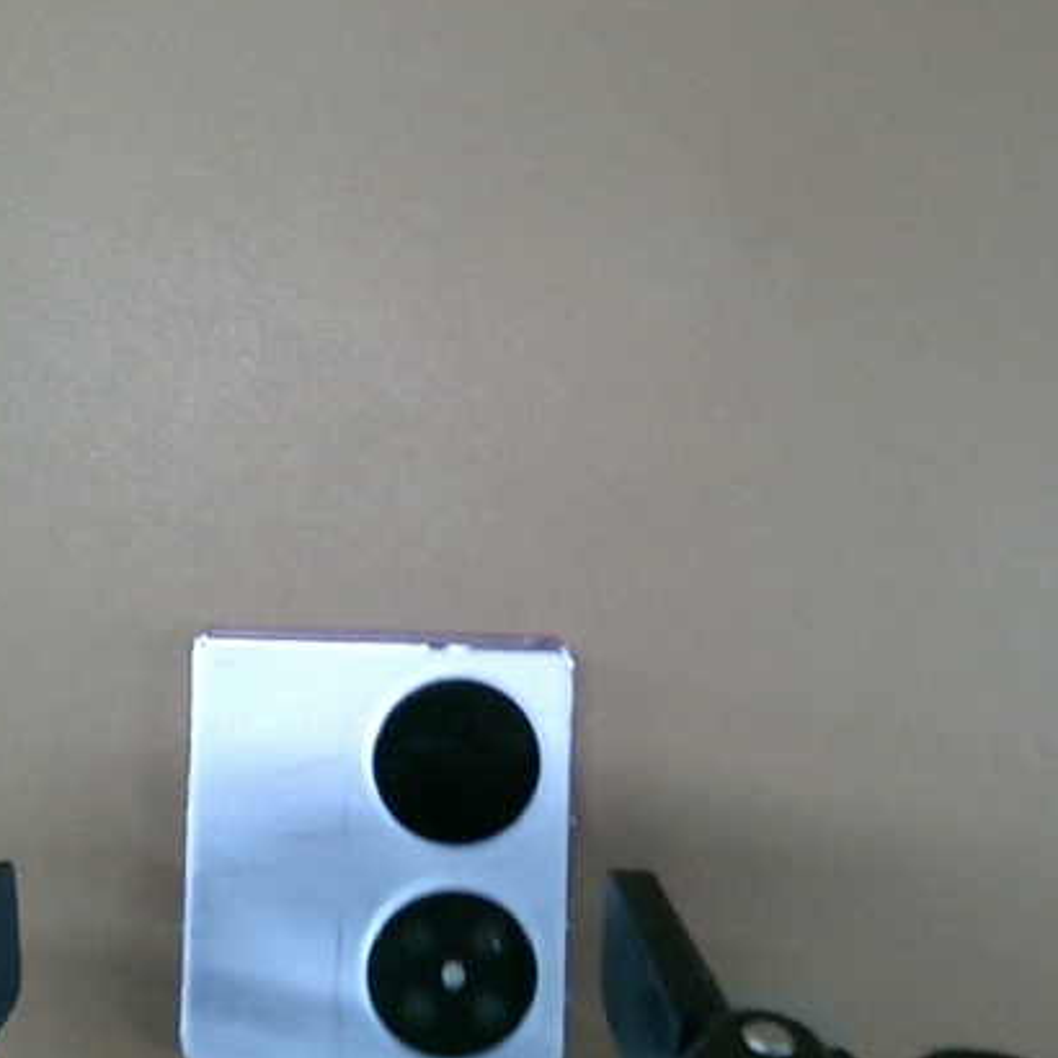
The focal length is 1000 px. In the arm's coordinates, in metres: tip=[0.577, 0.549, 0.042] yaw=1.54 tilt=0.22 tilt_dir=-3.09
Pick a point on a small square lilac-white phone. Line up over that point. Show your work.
Small square lilac-white phone: pixel (380, 865)
Going straight down, the gripper lands at: (330, 860)
Offset right in the image ≈ 0.009 m
Offset up in the image ≈ -0.002 m
Image right, in the arm's axes = (cos(yaw), sin(yaw)) = (cos(1.54), sin(1.54)) = (0.031, 1.000)
Image up, in the arm's axes = (-sin(yaw), cos(yaw)) = (-1.000, 0.031)
Move = offset right × image right + offset up × image up = 0.009 × (0.031, 1.000) + (-0.002) × (-1.000, 0.031) = (0.002, 0.009) m
New position = tip + move = (0.577, 0.549) + (0.002, 0.009) = (0.579, 0.558) m
Distance to move = √(0.002² + 0.009²) = 0.009 m
Lined up to begin with (within 0.02 m)? 0.009 < 0.02, so yes
